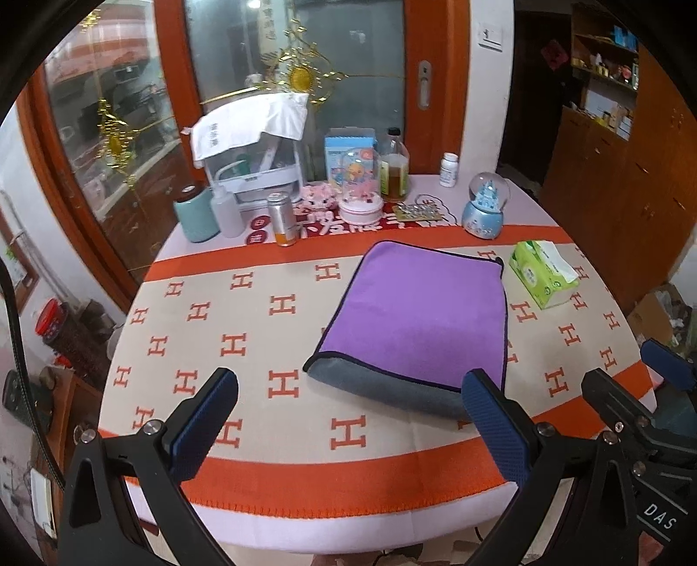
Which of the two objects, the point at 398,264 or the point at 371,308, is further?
the point at 398,264

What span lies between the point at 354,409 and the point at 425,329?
0.168 meters

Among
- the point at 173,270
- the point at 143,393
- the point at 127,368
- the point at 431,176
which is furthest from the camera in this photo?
the point at 431,176

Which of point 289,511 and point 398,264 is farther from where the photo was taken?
point 398,264

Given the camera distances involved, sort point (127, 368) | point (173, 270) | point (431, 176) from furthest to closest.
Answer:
point (431, 176) > point (173, 270) > point (127, 368)

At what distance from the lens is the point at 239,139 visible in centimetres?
50.1

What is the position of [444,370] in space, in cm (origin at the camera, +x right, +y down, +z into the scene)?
(14.2, 11.0, 36.5)

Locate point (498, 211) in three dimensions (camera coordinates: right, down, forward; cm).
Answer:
(33.7, -18.6, 51.0)

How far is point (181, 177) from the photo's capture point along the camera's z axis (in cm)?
76.7

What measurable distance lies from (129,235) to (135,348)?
806 mm

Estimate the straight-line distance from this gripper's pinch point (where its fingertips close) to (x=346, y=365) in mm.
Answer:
246

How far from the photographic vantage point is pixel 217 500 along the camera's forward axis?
251 mm

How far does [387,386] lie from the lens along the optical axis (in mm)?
345

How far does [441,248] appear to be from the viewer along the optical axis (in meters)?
0.543

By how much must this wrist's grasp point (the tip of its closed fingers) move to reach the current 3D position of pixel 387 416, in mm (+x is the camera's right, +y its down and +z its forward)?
(55, 128, 202)

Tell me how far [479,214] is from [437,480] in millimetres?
512

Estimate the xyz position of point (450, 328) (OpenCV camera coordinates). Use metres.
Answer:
(0.167, 0.055, 0.409)

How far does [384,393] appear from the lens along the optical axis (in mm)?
338

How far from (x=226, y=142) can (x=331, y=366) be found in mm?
540

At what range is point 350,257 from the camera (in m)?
0.537

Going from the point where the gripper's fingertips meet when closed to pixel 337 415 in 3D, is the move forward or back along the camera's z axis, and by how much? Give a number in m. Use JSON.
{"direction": "forward", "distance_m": 0.207}

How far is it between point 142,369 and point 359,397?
40.0 cm

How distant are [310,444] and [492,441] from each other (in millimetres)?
291

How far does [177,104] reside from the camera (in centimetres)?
51.0

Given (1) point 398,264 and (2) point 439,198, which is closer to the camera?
(1) point 398,264

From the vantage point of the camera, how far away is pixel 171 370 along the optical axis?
1.255 ft

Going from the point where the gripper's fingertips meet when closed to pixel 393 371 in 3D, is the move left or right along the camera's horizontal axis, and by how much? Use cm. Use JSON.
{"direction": "right", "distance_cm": 6.7}
